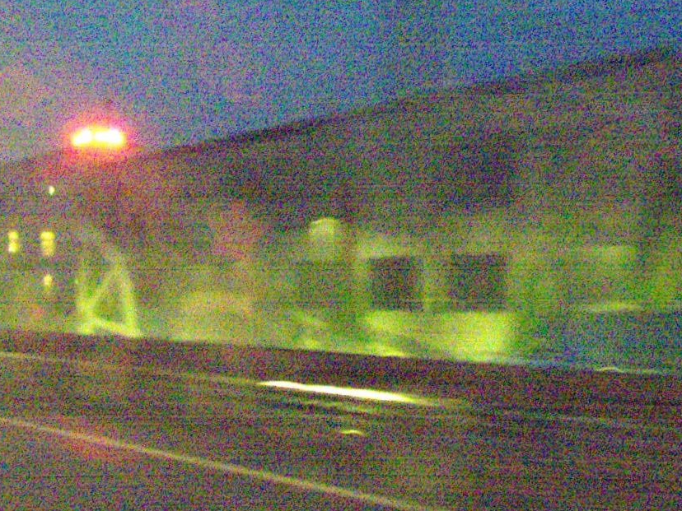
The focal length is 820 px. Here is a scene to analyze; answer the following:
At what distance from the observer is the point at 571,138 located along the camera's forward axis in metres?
34.3

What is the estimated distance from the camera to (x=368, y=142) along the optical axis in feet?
135

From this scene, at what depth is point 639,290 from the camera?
32.7 metres

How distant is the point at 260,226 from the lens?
46.5m

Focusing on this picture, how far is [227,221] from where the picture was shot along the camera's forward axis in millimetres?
48362

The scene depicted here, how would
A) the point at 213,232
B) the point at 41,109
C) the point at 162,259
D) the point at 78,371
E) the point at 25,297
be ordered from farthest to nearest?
the point at 25,297
the point at 162,259
the point at 213,232
the point at 78,371
the point at 41,109

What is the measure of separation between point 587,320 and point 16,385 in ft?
78.4

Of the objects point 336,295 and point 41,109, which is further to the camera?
point 336,295

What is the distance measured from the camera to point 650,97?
32248 mm

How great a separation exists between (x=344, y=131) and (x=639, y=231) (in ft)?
51.5

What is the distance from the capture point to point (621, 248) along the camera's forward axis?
1305 inches

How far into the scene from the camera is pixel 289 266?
45.1 metres

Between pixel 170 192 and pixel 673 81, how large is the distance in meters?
30.8

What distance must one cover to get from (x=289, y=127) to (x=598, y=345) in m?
21.9

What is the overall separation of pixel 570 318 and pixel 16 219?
190 ft

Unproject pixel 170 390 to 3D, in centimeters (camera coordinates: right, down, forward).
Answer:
(-509, 389, 2402)

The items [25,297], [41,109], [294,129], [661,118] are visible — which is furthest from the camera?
[25,297]

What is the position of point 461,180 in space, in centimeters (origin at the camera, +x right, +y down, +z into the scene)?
(539, -330, 3779)

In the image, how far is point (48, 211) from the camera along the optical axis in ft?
253

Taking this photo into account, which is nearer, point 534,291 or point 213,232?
point 534,291

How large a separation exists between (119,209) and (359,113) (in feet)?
70.6

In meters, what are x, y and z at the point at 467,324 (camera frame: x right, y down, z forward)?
(5.66, 3.05, 37.76)

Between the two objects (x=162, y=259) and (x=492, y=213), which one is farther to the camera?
(x=162, y=259)
